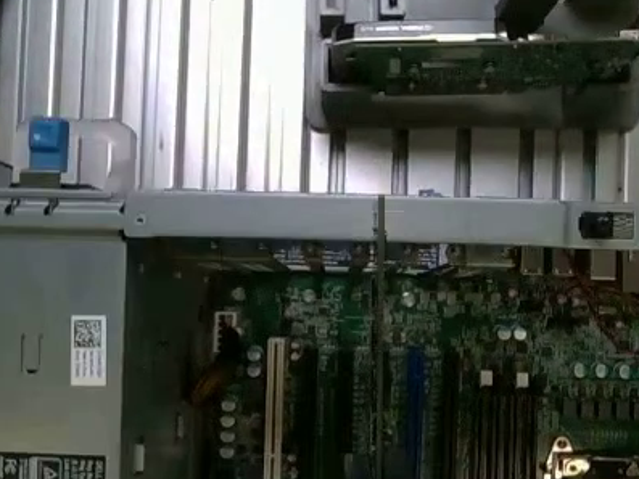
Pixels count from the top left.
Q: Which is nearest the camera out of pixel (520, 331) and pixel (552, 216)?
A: Pixel (552, 216)
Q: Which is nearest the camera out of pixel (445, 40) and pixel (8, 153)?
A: Pixel (445, 40)
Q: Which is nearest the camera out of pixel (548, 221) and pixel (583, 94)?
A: Pixel (548, 221)
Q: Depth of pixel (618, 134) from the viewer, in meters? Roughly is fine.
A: 0.40 meters
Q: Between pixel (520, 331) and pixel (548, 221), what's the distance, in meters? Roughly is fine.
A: 0.15 meters
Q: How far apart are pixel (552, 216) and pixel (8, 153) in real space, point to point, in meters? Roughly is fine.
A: 0.34 meters
